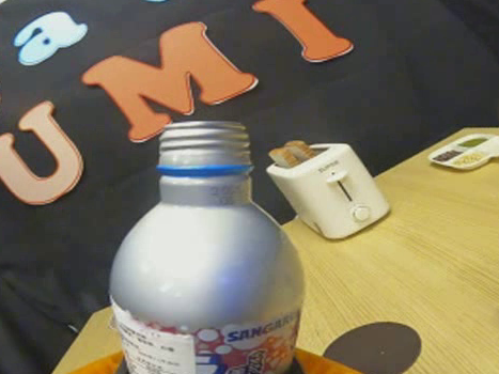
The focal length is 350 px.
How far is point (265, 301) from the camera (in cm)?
9.0
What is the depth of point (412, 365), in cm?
23.1
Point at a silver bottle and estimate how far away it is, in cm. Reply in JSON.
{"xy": [206, 278], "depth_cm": 8.7}
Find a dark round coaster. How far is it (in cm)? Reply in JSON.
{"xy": [377, 347], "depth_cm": 27.6}
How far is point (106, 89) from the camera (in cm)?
76.3
